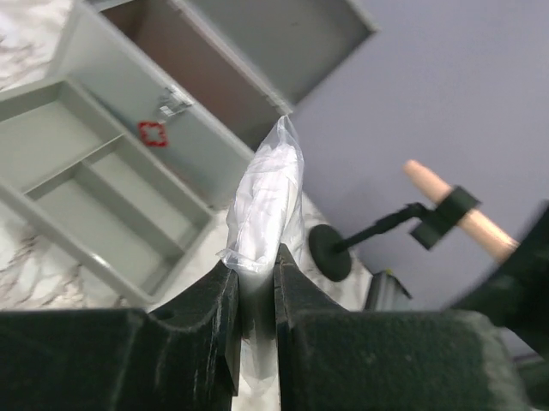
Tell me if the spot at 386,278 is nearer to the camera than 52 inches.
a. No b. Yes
b.
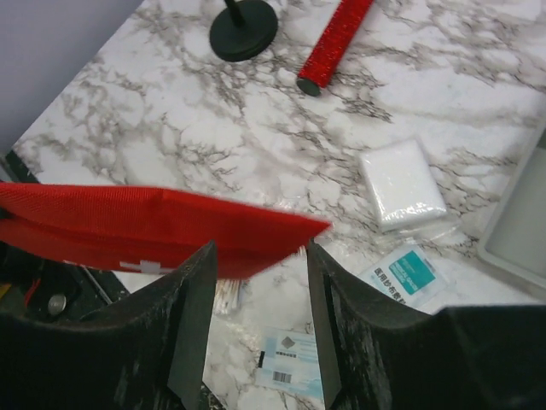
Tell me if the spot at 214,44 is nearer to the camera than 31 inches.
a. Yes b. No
a.
